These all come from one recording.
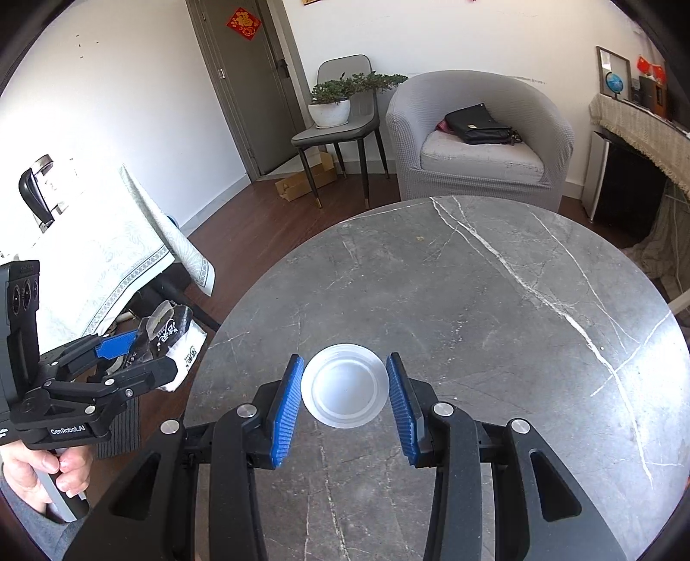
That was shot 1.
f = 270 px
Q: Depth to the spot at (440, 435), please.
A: 6.9 cm.
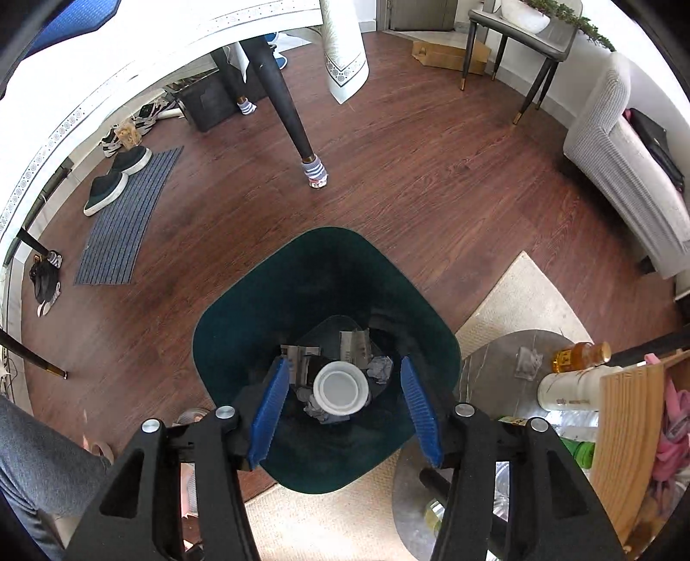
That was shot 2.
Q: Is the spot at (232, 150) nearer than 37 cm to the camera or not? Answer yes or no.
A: No.
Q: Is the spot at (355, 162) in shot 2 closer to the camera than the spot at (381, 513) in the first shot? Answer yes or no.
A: No.
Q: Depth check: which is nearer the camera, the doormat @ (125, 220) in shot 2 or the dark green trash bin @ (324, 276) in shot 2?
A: The dark green trash bin.
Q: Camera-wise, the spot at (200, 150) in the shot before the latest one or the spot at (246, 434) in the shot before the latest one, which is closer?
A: The spot at (246, 434) in the shot before the latest one.
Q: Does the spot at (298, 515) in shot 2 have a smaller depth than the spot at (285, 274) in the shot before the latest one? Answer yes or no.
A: No.
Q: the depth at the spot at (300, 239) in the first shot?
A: 128.5 cm.
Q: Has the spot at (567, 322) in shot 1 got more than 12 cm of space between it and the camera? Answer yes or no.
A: Yes.
